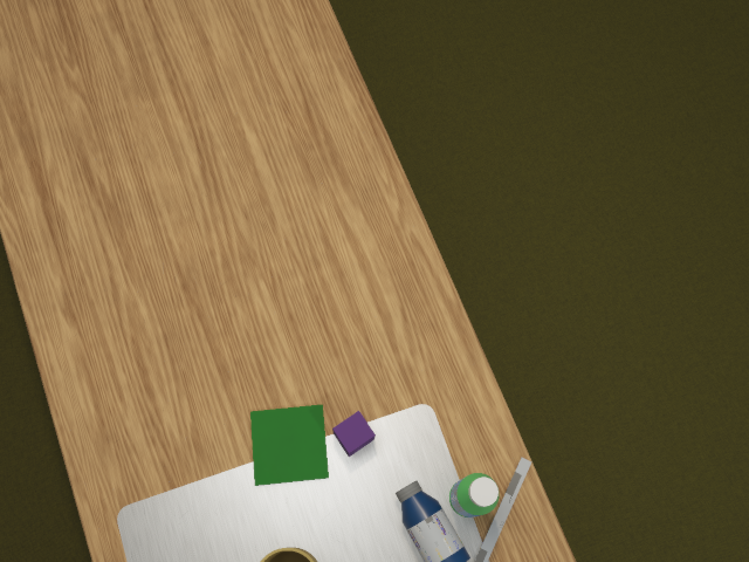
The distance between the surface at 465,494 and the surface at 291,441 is 229 mm.
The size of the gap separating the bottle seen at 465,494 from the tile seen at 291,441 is 146 mm.
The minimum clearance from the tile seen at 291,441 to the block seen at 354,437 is 9 mm.
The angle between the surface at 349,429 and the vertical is 90 degrees.
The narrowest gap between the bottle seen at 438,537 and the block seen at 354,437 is 67 mm.
